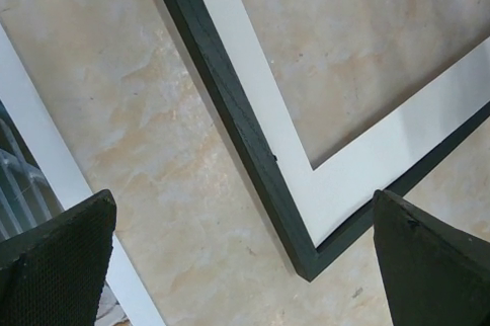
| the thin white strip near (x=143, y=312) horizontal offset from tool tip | 6 centimeters to the left. |
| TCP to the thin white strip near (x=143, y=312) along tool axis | 1 centimeter. |
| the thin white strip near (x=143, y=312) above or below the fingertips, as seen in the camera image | Below. |
